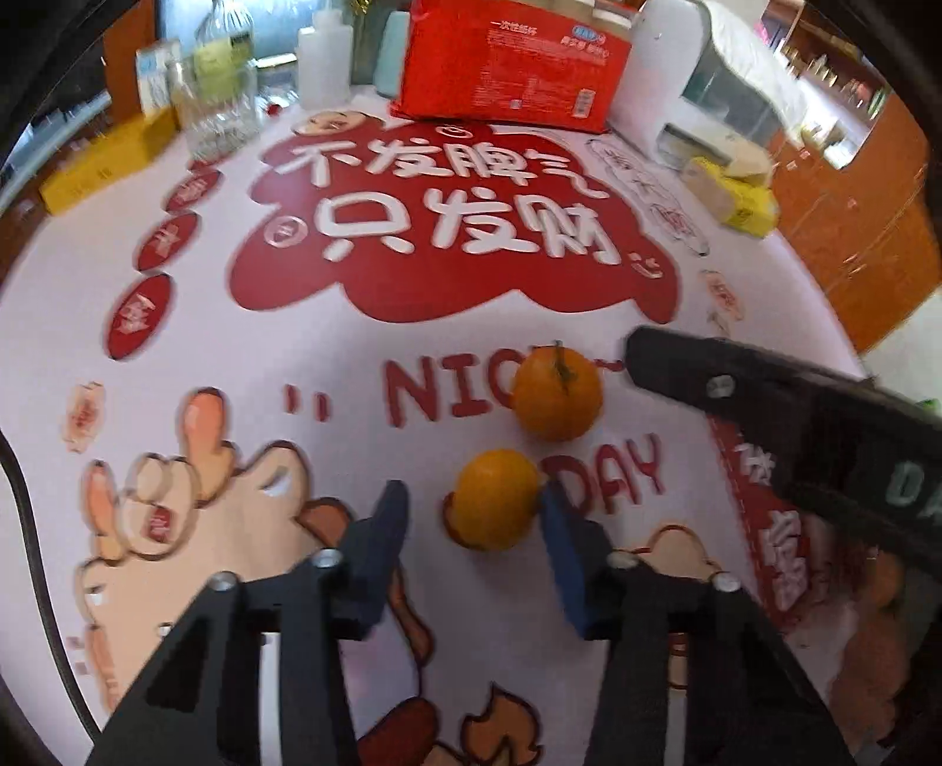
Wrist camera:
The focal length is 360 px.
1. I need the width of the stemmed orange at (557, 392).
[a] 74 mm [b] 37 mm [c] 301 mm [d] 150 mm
b
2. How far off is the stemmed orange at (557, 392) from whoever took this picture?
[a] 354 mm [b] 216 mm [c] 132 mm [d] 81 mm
c
